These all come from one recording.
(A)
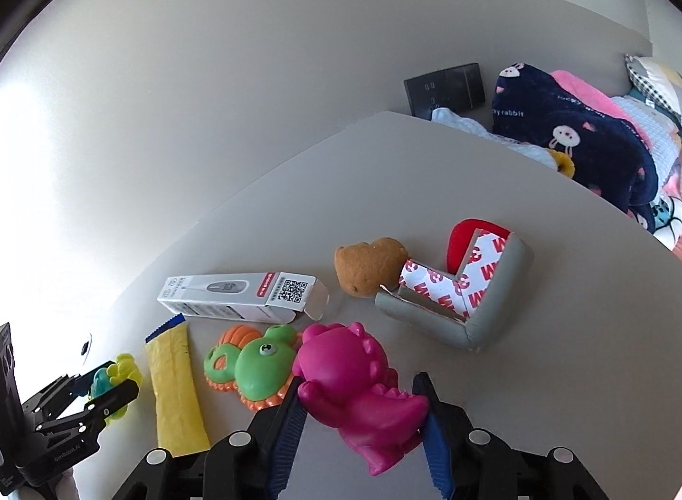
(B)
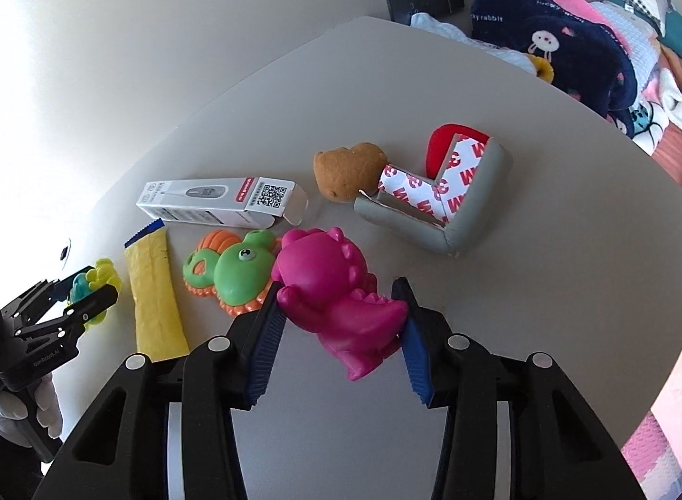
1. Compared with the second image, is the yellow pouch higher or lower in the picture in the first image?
Lower
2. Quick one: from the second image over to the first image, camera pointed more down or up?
Up
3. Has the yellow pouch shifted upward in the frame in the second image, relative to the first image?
Yes
